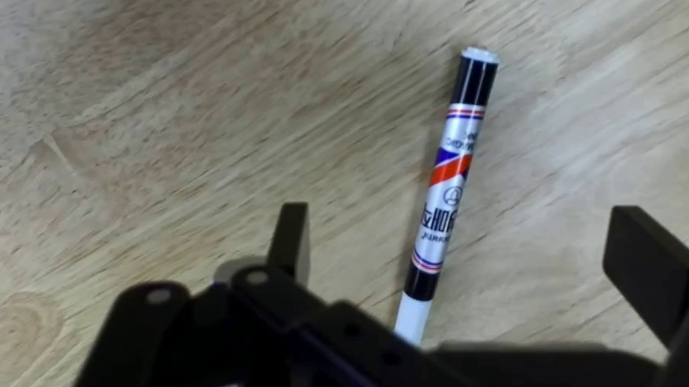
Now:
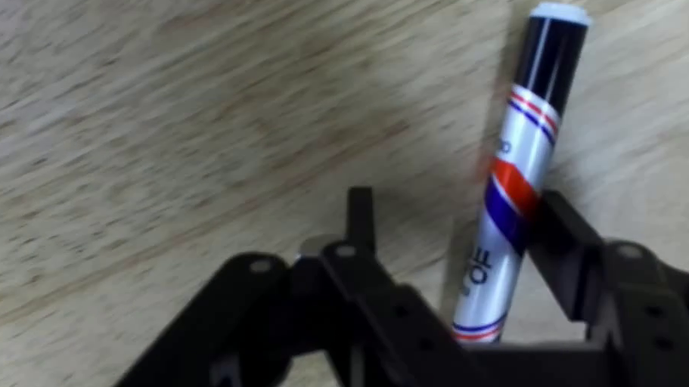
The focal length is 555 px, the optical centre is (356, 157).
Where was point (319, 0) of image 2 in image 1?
[393, 85]
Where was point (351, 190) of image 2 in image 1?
moved
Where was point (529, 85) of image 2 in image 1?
moved
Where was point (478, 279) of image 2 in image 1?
moved
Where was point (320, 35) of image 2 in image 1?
[395, 107]
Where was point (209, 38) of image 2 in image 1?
[324, 117]
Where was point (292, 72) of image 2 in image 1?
[379, 131]
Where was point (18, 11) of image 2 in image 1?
[202, 115]
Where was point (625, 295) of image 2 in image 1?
on the gripper
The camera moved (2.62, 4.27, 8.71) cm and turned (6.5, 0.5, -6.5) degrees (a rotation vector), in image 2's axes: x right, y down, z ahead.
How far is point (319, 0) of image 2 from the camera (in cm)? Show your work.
In image 1: (393, 85)
Lens distortion: small
With the camera's turn undone = (393, 85) rotated by (-6.5, -0.5, 6.5) degrees = (392, 153)
Parallax in y = 153 - 0 = 153 px
Pixels from centre = 153 - 157 = -4 px
Depth = (focal length × move down - pixels from centre × move ahead) / parallax = (555 × 4.27 - (-4) × 8.71) / 153 = (2369.85 - (-34.84)) / 153 = 2404.69 / 153 = 15.7 cm
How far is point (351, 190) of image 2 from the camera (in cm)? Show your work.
In image 1: it moved, so can't triangulate
Estimated depth ≈ 16.1 cm
